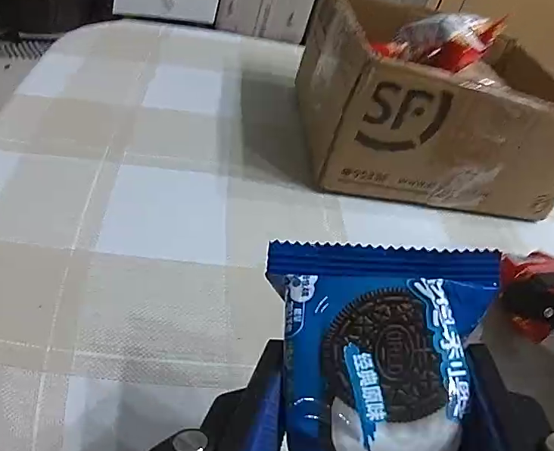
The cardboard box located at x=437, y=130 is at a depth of 31.0 cm.
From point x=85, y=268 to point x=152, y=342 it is 6.4 cm.
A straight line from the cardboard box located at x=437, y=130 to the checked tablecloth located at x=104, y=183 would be 23.9 cm long.
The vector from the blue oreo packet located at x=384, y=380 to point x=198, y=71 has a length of 42.8 cm.
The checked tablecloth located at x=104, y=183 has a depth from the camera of 31.4 cm.
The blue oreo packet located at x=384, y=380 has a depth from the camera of 9.5 cm.
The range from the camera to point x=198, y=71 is 46.2 cm.
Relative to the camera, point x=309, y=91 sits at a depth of 38.8 cm.
